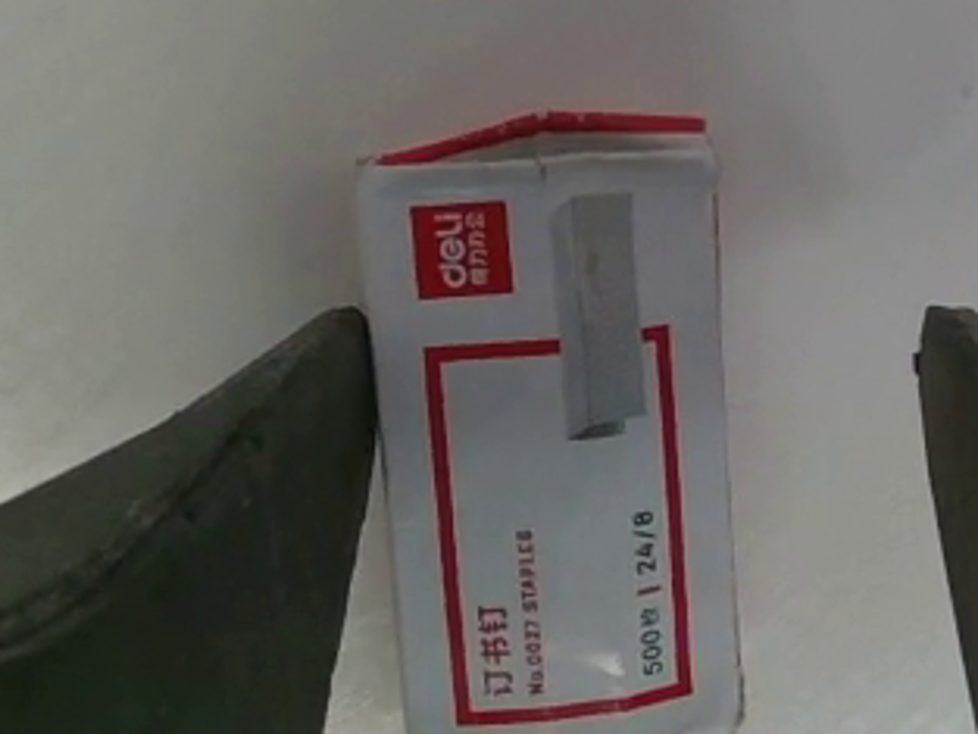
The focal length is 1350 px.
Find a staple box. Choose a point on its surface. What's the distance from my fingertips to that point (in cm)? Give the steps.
Where the fingertips would meet: at (644, 347), depth ≈ 14.9 cm
Staple box: at (563, 460), depth ≈ 14.2 cm
Ahead = object depth - fingertip depth = 14.2 - 14.9 = -0.7 cm
Right of the fingertips ≈ -0.8 cm
Down from the fingertips ≈ 1.1 cm
Distance = sqrt(ahead^2 + right^2 + down^2) = sqrt((-0.7)^2 + (-0.8)^2 + 1.1^2) = 1.5 cm
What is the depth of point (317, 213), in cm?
15.0
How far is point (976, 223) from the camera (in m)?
0.171
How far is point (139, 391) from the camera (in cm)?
14.8
